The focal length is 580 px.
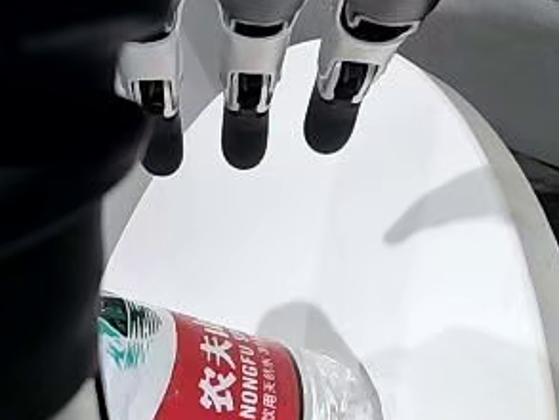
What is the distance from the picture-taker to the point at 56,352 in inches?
2.43

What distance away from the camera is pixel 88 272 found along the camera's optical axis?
63 millimetres

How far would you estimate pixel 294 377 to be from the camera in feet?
0.635

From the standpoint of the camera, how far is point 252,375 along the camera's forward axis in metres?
0.183

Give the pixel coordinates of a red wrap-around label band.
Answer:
(210, 419)

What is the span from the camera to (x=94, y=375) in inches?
2.77

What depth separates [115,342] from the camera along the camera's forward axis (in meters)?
0.157

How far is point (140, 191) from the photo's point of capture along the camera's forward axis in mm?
519

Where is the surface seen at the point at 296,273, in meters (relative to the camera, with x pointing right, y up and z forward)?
(0.007, -0.030, 0.267)

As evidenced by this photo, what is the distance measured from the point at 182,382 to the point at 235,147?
0.070m

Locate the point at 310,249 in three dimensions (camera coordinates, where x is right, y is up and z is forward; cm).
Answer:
(1.3, -1.8, 26.5)

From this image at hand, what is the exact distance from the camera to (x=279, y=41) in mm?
127
